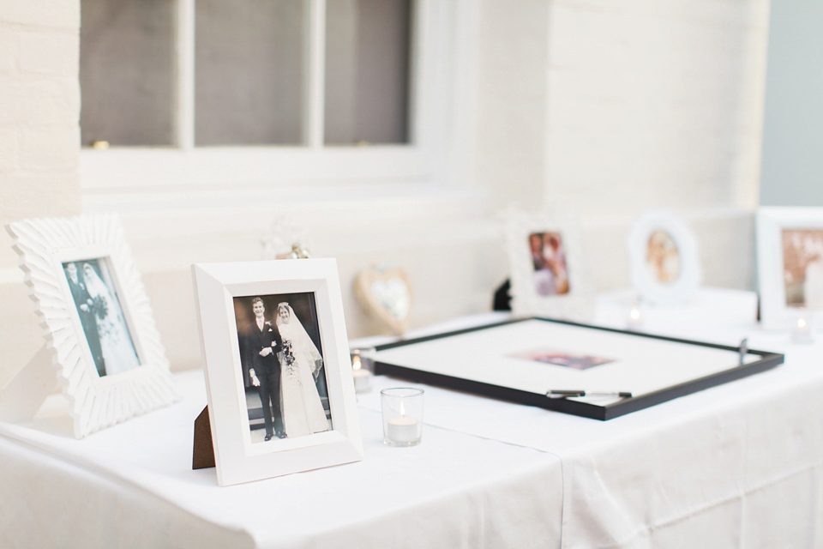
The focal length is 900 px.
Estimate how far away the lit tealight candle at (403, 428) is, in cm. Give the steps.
Opposite edges: (385, 430), (420, 430)
Real size: about 4.5 cm
Size in pixels = 420 - 385 = 35 px
Depth = focal length * real size / size in pixels = 900 * 4.5 / 35 = 115.7 cm
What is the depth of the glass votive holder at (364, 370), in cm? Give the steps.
Opposite edges: (362, 347), (362, 393)
Real size: about 7.4 cm
Size in pixels = 393 - 347 = 46 px
Depth = focal length * real size / size in pixels = 900 * 7.4 / 46 = 144.8 cm
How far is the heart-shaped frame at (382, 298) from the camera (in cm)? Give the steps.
Opposite edges: (383, 270), (383, 333)
Real size: about 13.4 cm
Size in pixels = 333 - 270 = 63 px
Depth = focal length * real size / size in pixels = 900 * 13.4 / 63 = 191.4 cm
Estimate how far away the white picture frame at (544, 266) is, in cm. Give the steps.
Opposite edges: (548, 210), (548, 317)
Real size: about 24.5 cm
Size in pixels = 317 - 210 = 107 px
Depth = focal length * real size / size in pixels = 900 * 24.5 / 107 = 206.1 cm
